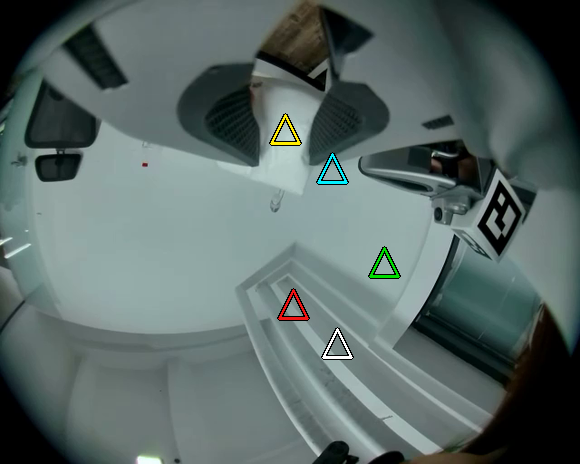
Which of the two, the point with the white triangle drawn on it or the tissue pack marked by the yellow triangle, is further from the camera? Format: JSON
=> {"value": "point with the white triangle drawn on it"}
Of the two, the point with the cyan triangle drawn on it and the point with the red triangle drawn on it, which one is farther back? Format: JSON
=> {"value": "point with the red triangle drawn on it"}
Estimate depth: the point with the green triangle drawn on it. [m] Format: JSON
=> {"value_m": 0.642}
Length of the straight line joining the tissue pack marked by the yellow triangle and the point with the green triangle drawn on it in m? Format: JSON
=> {"value_m": 0.790}
